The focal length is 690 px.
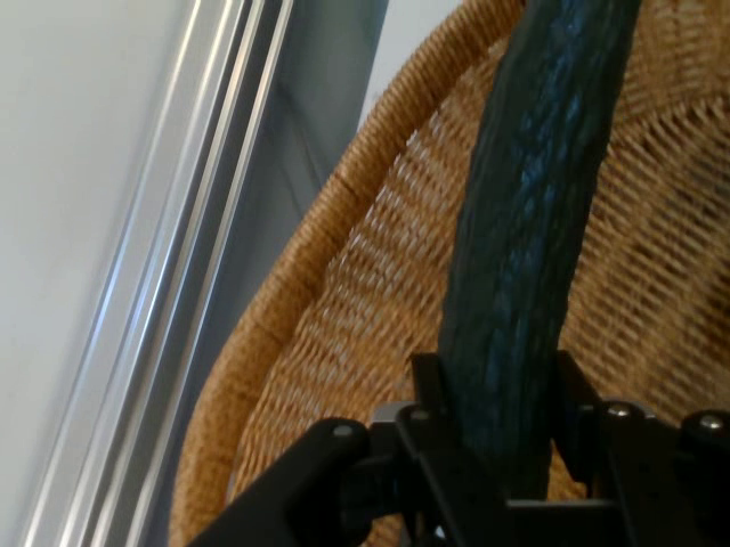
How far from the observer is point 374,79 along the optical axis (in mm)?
399

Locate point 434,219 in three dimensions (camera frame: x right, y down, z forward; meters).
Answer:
(0.029, -0.023, 0.295)

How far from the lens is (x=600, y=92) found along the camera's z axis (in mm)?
150

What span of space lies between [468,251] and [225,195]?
0.397 m

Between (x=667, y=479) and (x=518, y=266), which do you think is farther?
(x=518, y=266)

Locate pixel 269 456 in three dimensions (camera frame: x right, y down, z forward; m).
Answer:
(-0.040, 0.076, 0.287)

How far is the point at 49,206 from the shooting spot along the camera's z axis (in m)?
0.489

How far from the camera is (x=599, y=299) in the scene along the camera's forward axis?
27.9cm

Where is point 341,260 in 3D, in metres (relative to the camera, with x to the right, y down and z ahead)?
(-0.010, -0.005, 0.289)

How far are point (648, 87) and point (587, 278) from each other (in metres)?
0.082

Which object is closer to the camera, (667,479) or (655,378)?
(667,479)

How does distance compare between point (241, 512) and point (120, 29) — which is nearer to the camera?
point (241, 512)

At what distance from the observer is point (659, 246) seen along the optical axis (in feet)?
0.900

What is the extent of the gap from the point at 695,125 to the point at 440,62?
105 mm

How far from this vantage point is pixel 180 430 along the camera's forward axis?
1.680 feet

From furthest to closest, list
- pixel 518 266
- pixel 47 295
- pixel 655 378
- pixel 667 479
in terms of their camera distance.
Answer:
pixel 47 295 > pixel 655 378 > pixel 518 266 > pixel 667 479

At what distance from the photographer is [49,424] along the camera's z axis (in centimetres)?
48.1

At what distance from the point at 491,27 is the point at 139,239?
31.4 centimetres

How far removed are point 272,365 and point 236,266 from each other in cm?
28.9

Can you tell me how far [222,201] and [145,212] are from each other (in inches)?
2.32

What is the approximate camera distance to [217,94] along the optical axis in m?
0.514

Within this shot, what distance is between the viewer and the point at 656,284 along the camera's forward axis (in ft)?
0.892

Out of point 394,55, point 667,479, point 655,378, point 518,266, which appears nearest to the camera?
point 667,479
